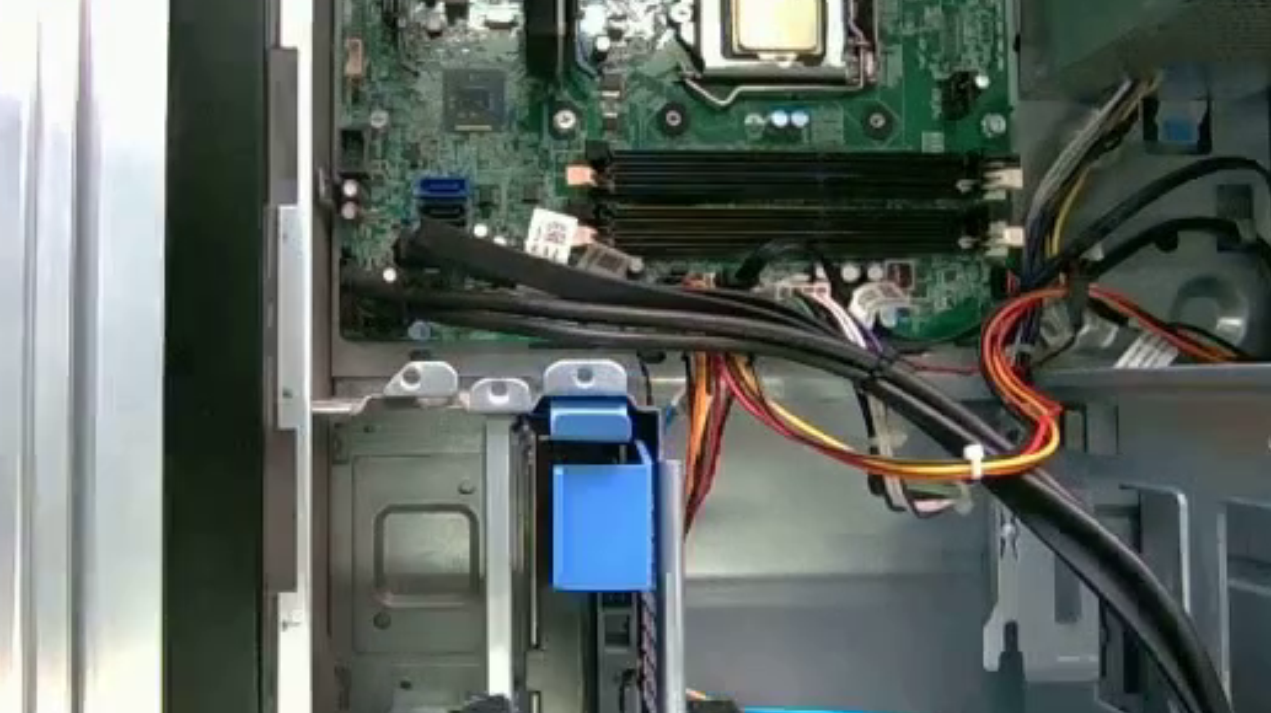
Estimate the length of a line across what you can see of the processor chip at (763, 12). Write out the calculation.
Physical span ≈ 3.4 cm
Edges: (728, 12), (822, 12)
Span in pixels = 822 − 728 = 94 px
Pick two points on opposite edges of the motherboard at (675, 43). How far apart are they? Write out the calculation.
Physical span ≈ 24.5 cm
Edges: (338, 43), (1011, 43)
Span in pixels = 1011 − 338 = 673 px
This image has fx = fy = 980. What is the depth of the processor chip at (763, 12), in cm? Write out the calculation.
Depth = focal length × physical span / span in pixels = 980 × 3.4 / 94 = 35.4 cm
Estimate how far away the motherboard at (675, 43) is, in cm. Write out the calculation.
Depth = focal length × physical span / span in pixels = 980 × 24.5 / 673 = 35.7 cm
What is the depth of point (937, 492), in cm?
32.3
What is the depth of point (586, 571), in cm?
20.2
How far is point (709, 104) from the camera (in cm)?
34.8
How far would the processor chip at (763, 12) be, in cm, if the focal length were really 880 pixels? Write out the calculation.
Depth = focal length × physical span / span in pixels = 880 × 3.4 / 94 = 31.8 cm
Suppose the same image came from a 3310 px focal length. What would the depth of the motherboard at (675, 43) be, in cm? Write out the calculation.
Depth = focal length × physical span / span in pixels = 3310 × 24.5 / 673 = 120.5 cm
